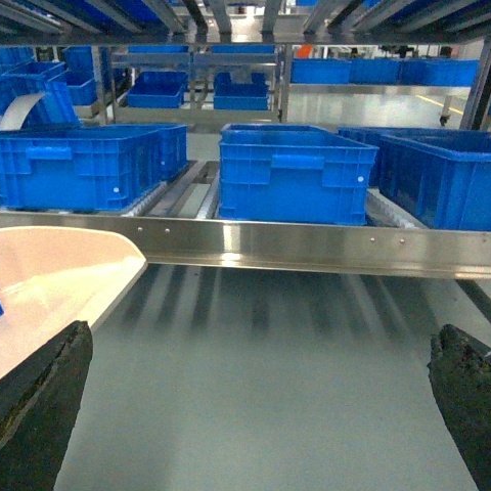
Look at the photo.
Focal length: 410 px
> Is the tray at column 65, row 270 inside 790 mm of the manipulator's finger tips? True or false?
true
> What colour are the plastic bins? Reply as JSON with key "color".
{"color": "blue"}
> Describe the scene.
Several blue plastic bins stand on metal structures behind a shiny metal rail, with more bins further back. In front is a smooth grey surface with a pale beige, curved object at the left edge. Dark gripper fingers show at both sides of the photo.
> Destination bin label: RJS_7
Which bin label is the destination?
The destination bin label is RJS_7.
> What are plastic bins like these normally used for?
Storing and carrying items
